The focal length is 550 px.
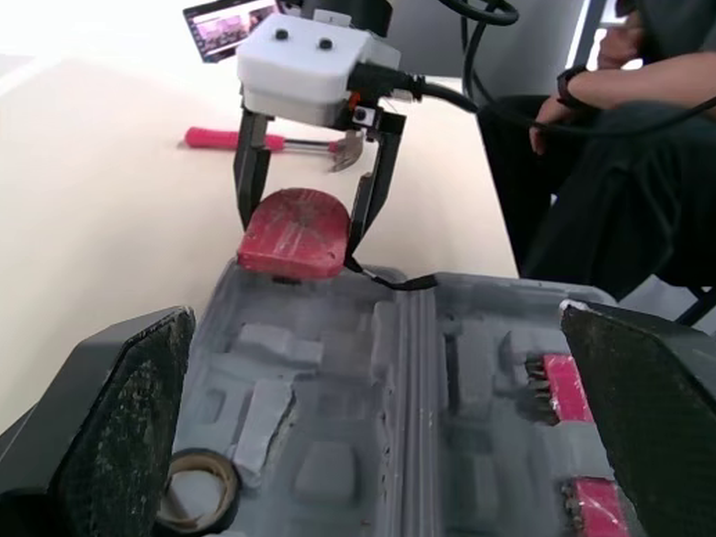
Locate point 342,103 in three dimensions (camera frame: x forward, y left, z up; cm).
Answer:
(22.3, 0.6, 6.8)

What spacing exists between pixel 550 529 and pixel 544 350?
0.335 feet

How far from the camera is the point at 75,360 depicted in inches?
2.75

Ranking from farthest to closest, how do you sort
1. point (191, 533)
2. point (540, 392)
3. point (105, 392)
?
point (540, 392), point (191, 533), point (105, 392)

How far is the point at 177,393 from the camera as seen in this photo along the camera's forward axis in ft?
0.30

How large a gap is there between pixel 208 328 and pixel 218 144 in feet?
0.93

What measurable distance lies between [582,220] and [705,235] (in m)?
0.19

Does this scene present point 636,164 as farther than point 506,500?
Yes

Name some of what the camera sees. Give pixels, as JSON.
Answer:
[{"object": "pink-handled hammer", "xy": [284, 143]}]

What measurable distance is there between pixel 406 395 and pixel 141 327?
0.20 metres

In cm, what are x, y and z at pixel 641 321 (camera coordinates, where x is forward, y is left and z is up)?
(8.4, -4.3, -0.8)

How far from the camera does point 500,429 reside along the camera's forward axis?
0.885ft

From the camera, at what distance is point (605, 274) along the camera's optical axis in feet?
2.76

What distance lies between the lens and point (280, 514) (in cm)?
23.6

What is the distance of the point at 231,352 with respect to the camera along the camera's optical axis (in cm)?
29.4

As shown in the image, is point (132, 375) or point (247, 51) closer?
point (132, 375)

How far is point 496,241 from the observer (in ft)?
1.42

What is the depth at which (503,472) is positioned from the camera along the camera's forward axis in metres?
0.25
